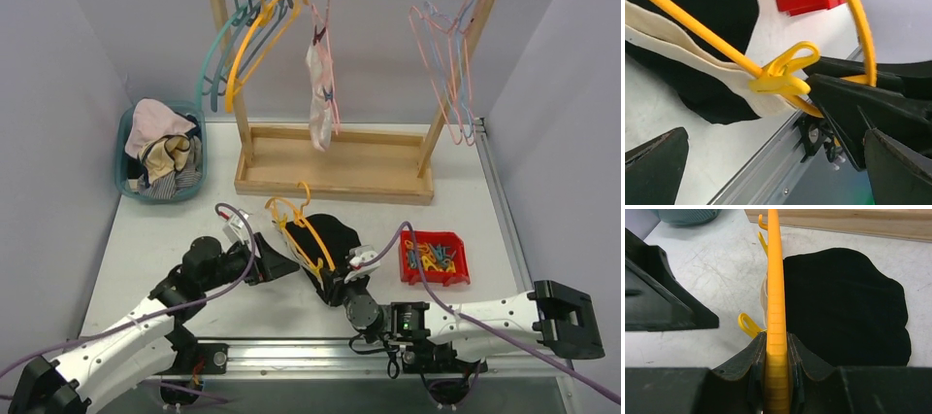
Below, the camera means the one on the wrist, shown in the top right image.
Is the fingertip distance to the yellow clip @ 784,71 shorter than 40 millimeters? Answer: no
